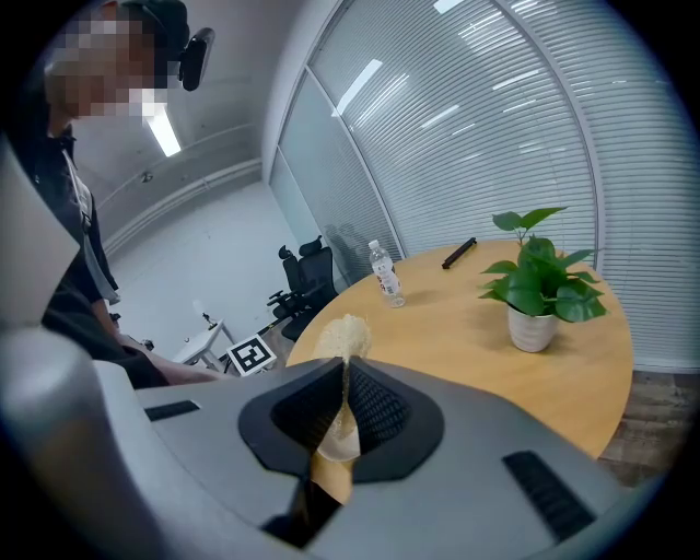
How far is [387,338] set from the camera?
0.416m

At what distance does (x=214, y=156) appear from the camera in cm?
200.7

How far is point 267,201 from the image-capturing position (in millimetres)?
2668

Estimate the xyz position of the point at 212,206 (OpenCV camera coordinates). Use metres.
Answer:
(-2.393, -1.238, 2.276)

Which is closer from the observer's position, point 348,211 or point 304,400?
point 304,400

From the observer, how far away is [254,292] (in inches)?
102.17

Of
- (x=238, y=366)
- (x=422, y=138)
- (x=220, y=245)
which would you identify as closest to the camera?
(x=238, y=366)

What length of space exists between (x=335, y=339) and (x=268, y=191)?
334.5 cm

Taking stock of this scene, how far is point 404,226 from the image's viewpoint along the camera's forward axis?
3.342ft

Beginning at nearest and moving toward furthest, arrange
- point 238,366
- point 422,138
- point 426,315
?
point 238,366, point 426,315, point 422,138

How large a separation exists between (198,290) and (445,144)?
11.458 ft

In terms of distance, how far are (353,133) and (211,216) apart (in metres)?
2.788

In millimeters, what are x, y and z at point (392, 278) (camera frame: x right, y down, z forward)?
(130, 6, 486)

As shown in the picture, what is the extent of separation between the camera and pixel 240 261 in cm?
250.2

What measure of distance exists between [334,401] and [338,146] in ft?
4.811

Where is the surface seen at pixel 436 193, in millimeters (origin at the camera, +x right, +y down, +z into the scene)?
(456, -433, 740)

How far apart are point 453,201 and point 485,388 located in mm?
811

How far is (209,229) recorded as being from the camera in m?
2.273

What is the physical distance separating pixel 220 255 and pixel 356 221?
8.000 ft

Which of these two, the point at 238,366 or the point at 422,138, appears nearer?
the point at 238,366

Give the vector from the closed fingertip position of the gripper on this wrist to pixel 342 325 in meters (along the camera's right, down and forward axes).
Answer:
(0.002, -0.013, 0.024)

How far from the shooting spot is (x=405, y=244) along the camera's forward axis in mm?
1087

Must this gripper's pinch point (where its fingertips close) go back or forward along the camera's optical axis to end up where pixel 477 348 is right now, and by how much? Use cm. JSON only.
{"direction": "forward", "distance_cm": 14.6}

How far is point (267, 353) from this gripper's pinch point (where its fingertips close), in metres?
0.210

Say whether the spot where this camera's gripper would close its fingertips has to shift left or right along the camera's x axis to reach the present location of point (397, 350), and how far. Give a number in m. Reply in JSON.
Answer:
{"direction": "right", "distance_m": 0.122}

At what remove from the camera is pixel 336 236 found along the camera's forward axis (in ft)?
5.801

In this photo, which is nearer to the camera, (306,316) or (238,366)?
(238,366)
